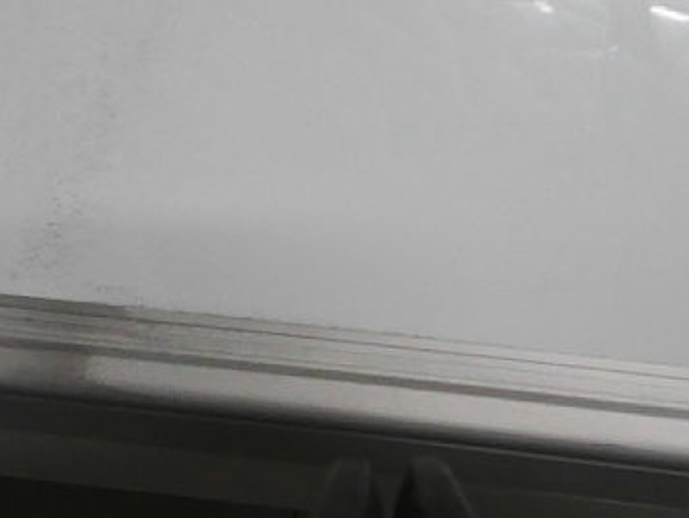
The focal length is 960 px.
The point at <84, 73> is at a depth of 21.0 cm.
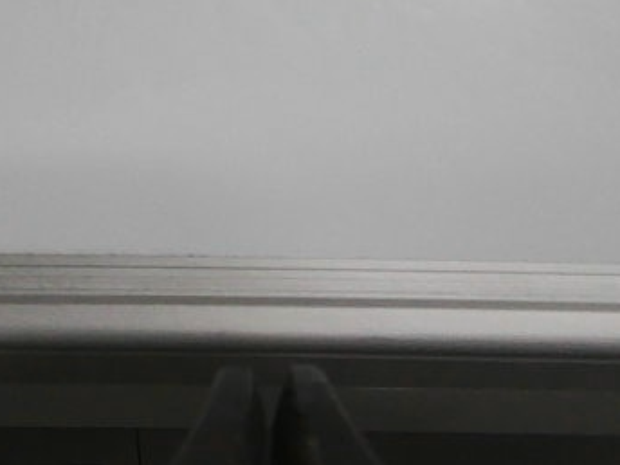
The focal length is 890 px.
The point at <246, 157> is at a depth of 20.0 cm.
